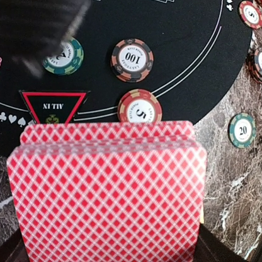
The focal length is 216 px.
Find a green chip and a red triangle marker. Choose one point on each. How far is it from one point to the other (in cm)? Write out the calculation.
Green chip: at (63, 55), depth: about 19.6 cm
Red triangle marker: at (54, 109), depth: about 19.4 cm
Difference in the image plane: about 5.1 cm
Depth difference = 19.6 - 19.4 = 0.2 cm
Distance = sqrt(difference in the image plane^2 + depth difference^2) = sqrt(5.1^2 + 0.2^2) = 5.1 cm
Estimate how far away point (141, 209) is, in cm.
6.2
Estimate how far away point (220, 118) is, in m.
0.213
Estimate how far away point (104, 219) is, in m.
0.063
